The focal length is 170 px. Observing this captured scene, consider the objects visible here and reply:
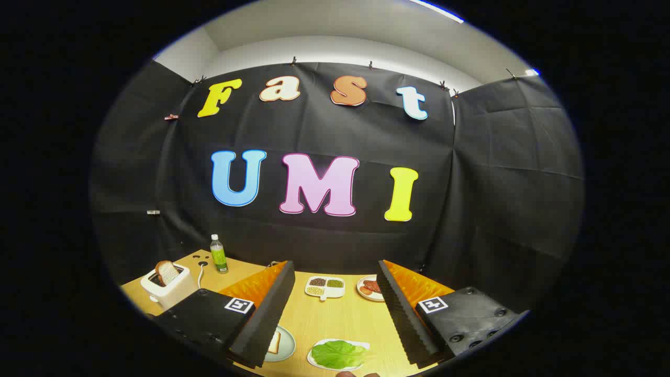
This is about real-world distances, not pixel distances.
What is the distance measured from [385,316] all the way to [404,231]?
1.725 ft

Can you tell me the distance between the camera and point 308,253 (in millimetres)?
801

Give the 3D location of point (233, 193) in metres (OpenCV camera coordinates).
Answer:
(-0.545, -0.008, 0.768)

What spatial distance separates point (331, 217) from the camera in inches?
31.60

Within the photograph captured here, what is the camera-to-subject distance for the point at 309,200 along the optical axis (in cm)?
78.9

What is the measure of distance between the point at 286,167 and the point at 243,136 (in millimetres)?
330

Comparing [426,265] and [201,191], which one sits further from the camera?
[426,265]

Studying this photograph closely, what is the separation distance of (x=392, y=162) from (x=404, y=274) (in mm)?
786

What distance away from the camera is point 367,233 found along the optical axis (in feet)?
2.70

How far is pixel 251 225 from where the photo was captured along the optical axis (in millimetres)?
780

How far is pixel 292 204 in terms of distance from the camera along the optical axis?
2.577ft

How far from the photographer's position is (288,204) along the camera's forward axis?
784 mm

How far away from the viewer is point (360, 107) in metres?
0.80

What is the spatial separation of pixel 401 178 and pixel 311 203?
0.47 metres

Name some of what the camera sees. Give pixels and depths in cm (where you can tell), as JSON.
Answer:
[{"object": "light wooden table", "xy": [339, 317], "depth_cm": 42.7}, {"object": "green bottle", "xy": [219, 253], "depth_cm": 57.4}, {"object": "white toaster", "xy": [168, 286]}]

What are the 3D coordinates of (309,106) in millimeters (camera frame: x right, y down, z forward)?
(-156, -531, 776)

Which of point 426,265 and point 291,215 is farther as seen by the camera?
point 426,265
